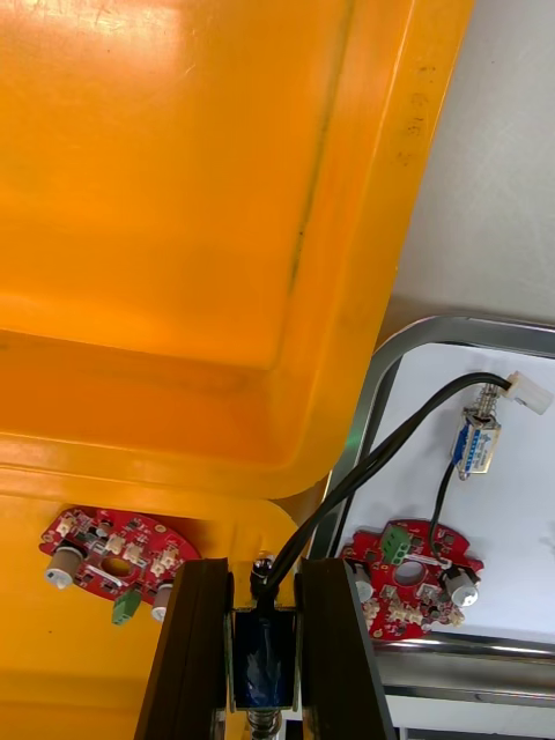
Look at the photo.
| the surface at <496, 399> depth from viewpoint | 23 cm. |
| the surface at <438, 649> vs the surface at <322, 112> nearer camera | The surface at <322, 112>. |
| the surface at <238, 692> camera range | 9 cm. |
| nearest pick (the surface at <438, 301>, the surface at <278, 460>) | The surface at <278, 460>. |
| Euclidean the surface at <496, 399>–the surface at <322, 112> | 16 cm. |
| depth of the surface at <495, 52> | 17 cm. |
| Euclidean the surface at <278, 460>–the surface at <438, 649> | 24 cm. |
| the surface at <238, 692>–the surface at <438, 301> distance | 17 cm. |
